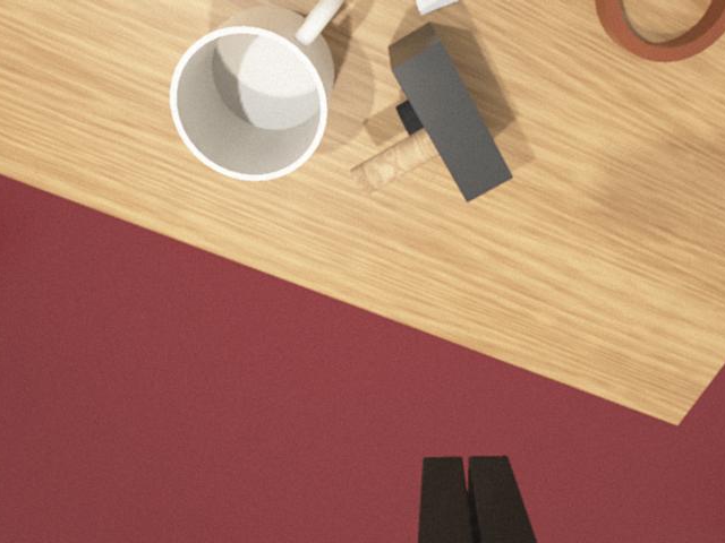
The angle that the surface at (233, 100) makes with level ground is 0 deg.
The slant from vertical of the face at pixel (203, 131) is 0 deg.
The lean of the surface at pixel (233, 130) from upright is 0 deg.
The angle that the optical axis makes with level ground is 64 deg.
